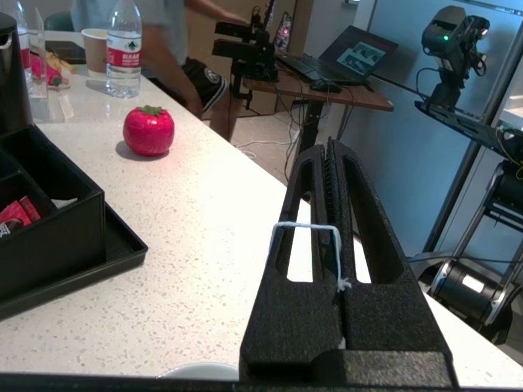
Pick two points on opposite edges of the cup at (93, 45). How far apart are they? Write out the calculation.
Actual span ≈ 9.1 cm
Edges: (93, 28), (93, 71)
Span in pixels = 71 - 28 = 43 px
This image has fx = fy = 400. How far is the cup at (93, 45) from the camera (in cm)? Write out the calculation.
Depth = focal length · actual span / span in pixels = 400 · 9.1 / 43 = 84.7 cm
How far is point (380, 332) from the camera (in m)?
0.068
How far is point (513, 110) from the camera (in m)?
1.372
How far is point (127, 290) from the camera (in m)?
0.371
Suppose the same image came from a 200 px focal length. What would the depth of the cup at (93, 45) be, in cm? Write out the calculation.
Depth = focal length · actual span / span in pixels = 200 · 9.1 / 43 = 42.3 cm
